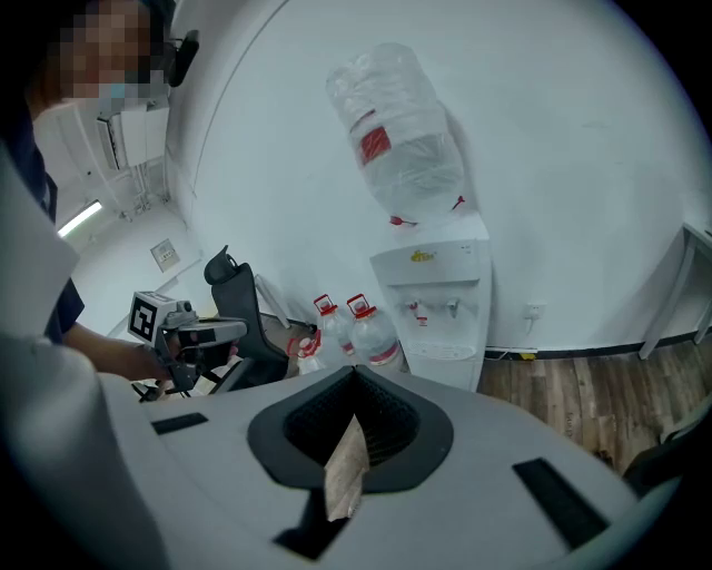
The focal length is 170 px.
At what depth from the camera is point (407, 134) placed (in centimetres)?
27.7

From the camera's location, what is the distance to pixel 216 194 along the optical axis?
123.1cm

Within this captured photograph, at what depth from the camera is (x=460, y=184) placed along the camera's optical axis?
1.108ft

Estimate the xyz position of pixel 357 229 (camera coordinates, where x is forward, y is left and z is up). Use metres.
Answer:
(0.775, -0.009, 0.257)

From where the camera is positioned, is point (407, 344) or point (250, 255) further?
point (250, 255)

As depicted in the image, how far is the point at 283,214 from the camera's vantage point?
0.96 m

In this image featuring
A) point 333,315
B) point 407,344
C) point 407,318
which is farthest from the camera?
point 333,315

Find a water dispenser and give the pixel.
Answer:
(439, 300)

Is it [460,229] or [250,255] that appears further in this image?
[250,255]

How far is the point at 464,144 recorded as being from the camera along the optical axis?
0.38 meters

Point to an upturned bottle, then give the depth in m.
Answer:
(406, 134), 0.278 m

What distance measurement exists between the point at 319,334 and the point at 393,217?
1.980 feet

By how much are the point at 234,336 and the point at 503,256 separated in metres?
0.82

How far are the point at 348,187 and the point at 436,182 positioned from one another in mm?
443

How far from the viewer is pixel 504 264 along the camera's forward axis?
52.3 cm

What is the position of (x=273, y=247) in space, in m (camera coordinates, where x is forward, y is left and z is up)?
(1.219, 0.645, 0.283)

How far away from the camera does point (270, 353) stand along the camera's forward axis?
80.9 centimetres

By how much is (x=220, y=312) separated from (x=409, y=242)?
118.7 centimetres

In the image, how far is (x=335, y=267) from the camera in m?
1.00
